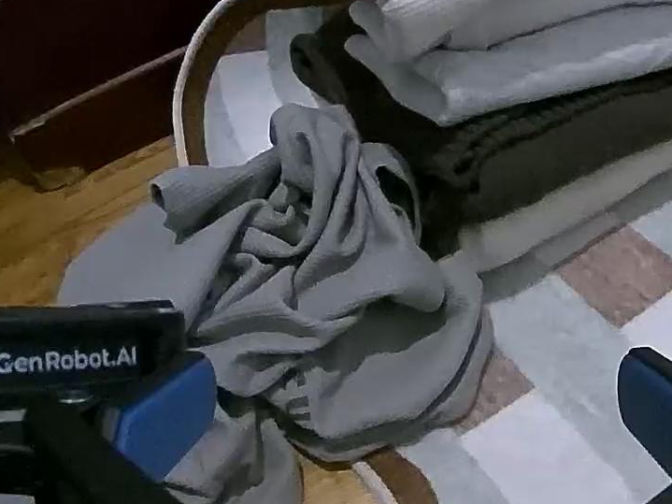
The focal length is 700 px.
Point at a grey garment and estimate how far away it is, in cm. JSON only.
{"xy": [342, 344], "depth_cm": 38.0}
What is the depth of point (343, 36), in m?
0.555
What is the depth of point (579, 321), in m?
0.422
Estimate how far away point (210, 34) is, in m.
0.612
